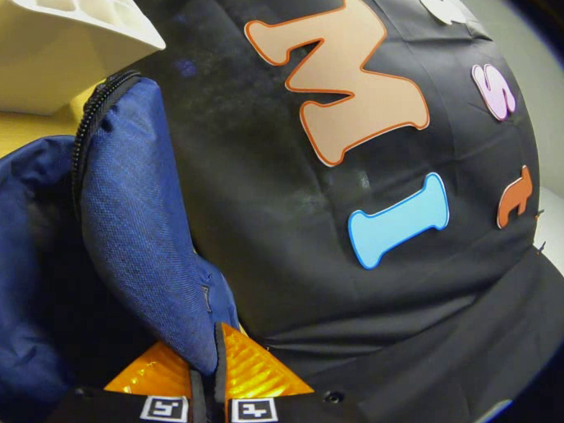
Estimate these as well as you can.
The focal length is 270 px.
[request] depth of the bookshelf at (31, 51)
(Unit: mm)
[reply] Around 93 mm
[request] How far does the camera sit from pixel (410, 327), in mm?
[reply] Around 768 mm
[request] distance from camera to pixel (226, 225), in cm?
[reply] Around 56.7 cm
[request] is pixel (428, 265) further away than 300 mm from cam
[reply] Yes
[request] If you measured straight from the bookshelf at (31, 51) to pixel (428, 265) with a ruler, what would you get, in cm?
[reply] Around 91.5 cm
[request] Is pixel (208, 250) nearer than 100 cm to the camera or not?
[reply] Yes
